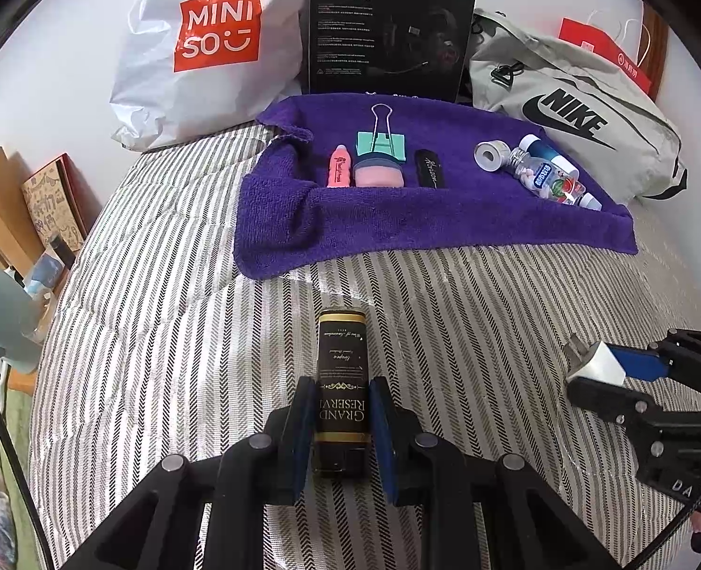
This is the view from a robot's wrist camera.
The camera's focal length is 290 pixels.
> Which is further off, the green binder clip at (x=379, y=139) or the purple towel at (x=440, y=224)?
the green binder clip
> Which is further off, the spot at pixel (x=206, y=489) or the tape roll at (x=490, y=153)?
the tape roll at (x=490, y=153)
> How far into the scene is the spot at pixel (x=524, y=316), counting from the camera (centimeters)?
15.3 centimeters
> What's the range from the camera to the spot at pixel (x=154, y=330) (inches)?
5.3 inches
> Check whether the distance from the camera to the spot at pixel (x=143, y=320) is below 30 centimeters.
yes
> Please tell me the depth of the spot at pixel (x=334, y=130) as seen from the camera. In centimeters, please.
27.1 centimeters
